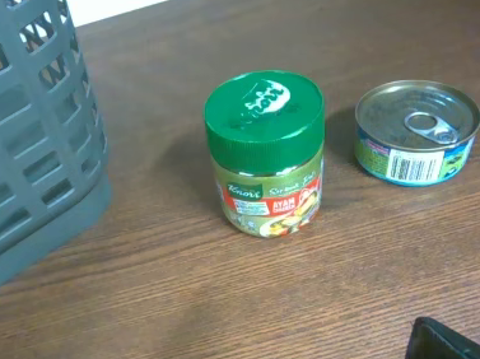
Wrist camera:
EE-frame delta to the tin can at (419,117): right: 14.7 centimeters; up: 0.1 centimeters; forward: 19.6 centimeters
